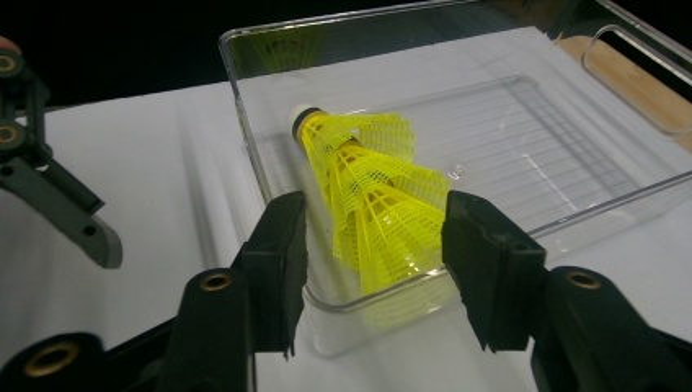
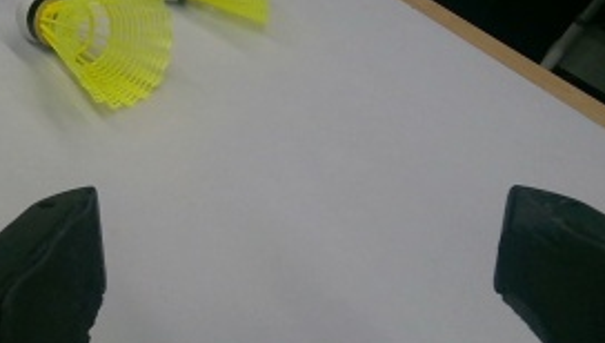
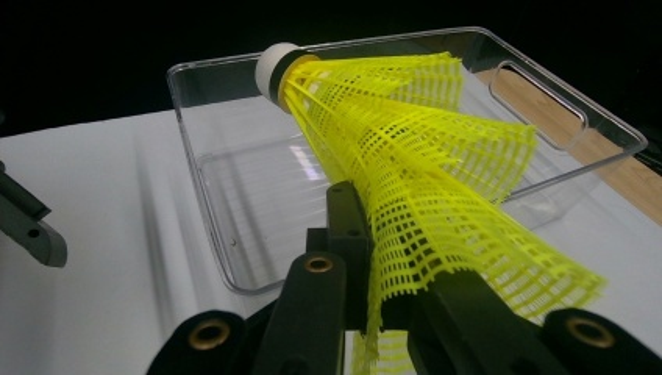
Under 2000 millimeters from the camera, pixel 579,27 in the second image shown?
Yes

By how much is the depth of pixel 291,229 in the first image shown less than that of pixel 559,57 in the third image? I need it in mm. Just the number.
1095

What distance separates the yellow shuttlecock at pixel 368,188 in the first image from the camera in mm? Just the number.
165

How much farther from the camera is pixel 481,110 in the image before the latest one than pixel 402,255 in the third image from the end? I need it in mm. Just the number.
213

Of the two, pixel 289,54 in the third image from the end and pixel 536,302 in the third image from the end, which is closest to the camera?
pixel 536,302 in the third image from the end

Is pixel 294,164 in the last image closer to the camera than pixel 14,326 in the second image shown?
No

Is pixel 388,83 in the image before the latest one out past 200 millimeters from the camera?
Yes

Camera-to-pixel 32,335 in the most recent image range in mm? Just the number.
171

